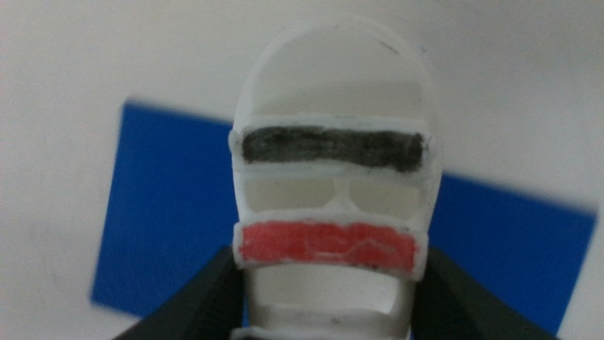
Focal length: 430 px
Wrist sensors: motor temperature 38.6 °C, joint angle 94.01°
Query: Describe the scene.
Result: A whitish, rounded object with a black band and a red band fills the middle of the view. Behind it is a blurry blue rectangle on a pale surface, and dark gripper parts show at the bottom.
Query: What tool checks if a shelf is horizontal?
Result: A spirit level
Query: Distance of the spot at column 30, row 315 from the lens, in millimetres? Leave out the unit.
Result: 199
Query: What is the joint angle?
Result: 94.01°
Query: How far off is the point at column 330, row 179 from whoever took this picture, in millimetres? Leave out the unit.
Result: 95
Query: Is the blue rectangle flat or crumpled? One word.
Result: Flat
Query: depth check: the spot at column 500, row 105 vs the spot at column 373, row 147, which is farther
Result: spot at column 500, row 105
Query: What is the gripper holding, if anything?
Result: It appears to be holding a whitish object with a rounded end and two colored bands.
Query: How far back from the lens is the mat at column 160, row 227, in millimetres? Leave out the unit.
Result: 192
